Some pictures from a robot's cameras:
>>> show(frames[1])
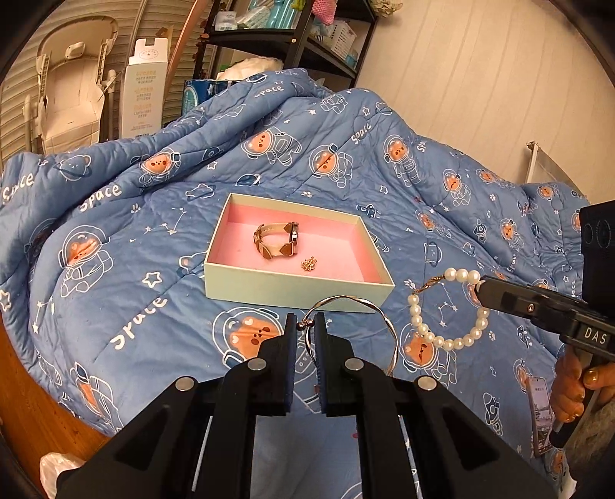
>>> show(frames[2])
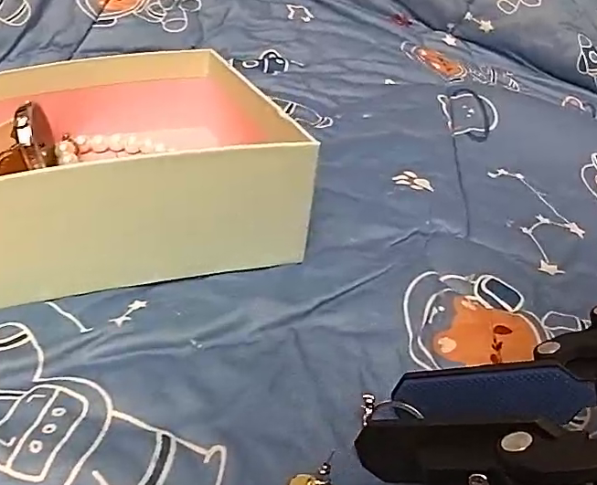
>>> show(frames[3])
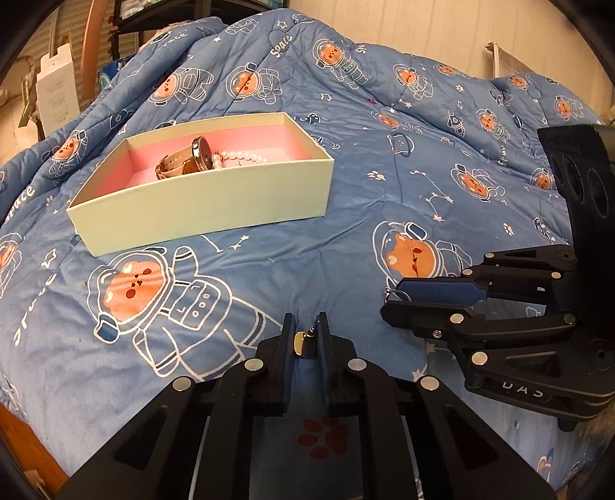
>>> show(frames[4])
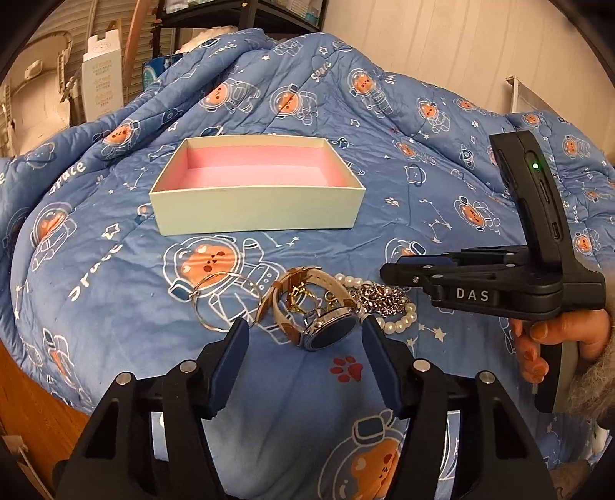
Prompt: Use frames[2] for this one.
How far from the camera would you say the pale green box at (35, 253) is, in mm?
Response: ~170 mm

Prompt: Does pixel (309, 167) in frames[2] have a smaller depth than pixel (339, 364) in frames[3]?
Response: nope

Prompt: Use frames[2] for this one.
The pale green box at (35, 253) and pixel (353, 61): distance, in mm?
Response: ~372 mm

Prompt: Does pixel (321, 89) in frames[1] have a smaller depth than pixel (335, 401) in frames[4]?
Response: nope

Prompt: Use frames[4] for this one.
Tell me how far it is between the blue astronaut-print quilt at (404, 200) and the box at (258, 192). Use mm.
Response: ~230 mm

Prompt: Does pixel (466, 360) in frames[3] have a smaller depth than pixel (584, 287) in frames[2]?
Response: yep

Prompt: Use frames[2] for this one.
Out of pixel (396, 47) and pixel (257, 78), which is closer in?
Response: pixel (257, 78)

